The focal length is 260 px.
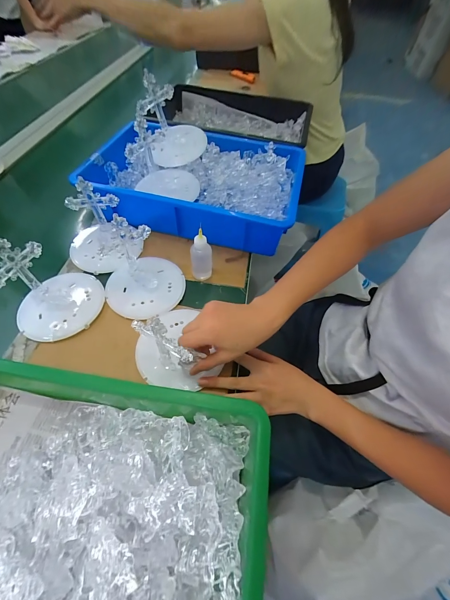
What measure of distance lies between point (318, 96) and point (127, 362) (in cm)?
80.9

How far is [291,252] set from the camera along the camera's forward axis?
715 mm

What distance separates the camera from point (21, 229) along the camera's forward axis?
2.481 ft

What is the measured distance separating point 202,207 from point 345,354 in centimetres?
33.2

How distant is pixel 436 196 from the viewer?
12.24 inches

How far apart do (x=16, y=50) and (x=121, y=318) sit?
1.733 m

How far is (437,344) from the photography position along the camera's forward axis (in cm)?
25.3

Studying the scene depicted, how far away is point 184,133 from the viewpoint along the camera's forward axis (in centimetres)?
56.2

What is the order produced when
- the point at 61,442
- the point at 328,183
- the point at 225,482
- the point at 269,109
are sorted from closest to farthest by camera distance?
1. the point at 225,482
2. the point at 61,442
3. the point at 269,109
4. the point at 328,183

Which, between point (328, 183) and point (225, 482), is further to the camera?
point (328, 183)

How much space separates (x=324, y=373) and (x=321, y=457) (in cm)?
13.1

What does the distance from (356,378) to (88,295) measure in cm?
44.1

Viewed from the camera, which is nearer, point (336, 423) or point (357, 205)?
point (336, 423)

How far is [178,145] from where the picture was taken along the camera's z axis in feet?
1.810

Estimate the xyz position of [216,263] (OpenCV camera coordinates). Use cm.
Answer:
(-1.6, -6.6, 48.1)

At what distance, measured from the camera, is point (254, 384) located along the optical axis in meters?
0.346

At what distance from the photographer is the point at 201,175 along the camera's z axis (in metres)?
0.541

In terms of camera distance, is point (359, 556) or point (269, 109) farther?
point (269, 109)

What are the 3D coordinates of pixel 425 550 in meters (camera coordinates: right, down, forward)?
(0.364, 0.455, 0.474)

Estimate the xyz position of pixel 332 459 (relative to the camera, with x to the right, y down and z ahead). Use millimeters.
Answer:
(170, 255, 415)

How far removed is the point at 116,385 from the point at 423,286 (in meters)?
0.333

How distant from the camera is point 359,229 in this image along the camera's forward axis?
36.0cm

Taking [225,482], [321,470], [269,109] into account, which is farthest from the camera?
[269,109]
